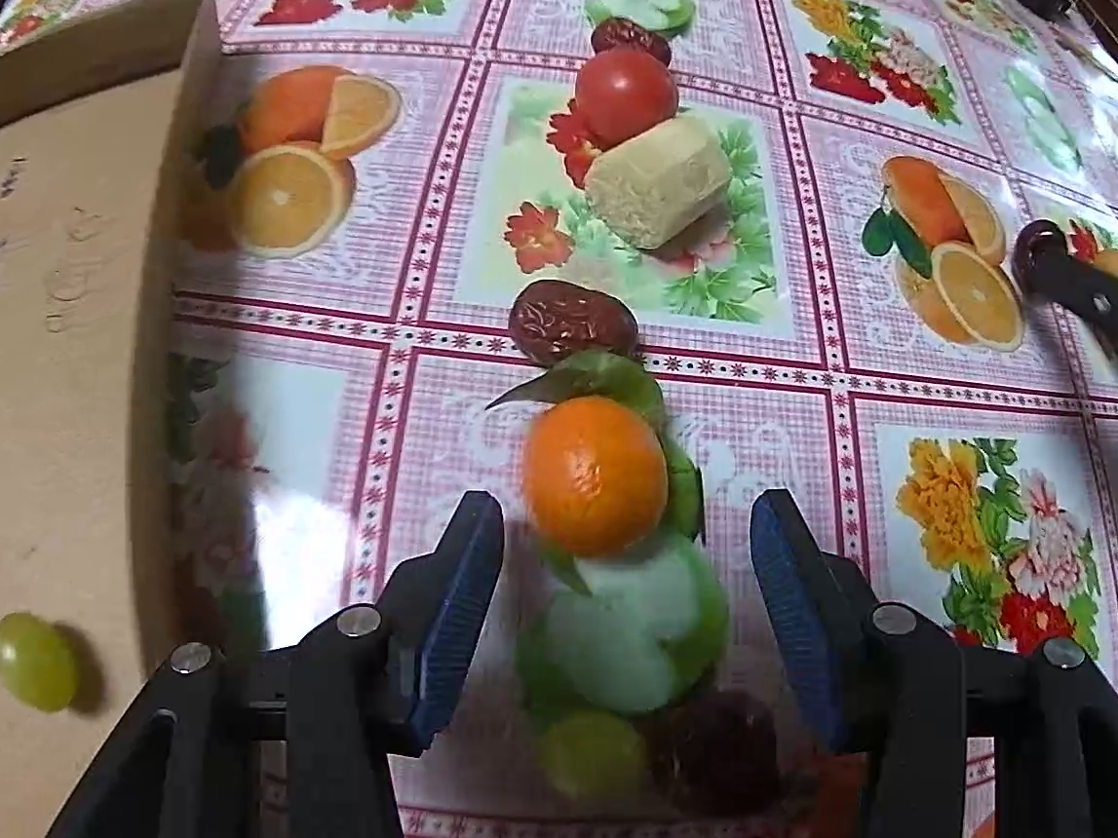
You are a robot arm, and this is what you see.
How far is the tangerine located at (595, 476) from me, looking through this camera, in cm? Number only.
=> 11.4
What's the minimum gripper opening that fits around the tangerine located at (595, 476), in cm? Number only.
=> 3.0
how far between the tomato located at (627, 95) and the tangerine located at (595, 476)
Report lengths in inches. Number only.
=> 4.7
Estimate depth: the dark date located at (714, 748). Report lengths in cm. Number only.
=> 11.7
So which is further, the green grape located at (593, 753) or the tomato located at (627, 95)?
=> tomato
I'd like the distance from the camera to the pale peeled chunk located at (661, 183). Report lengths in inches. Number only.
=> 6.3
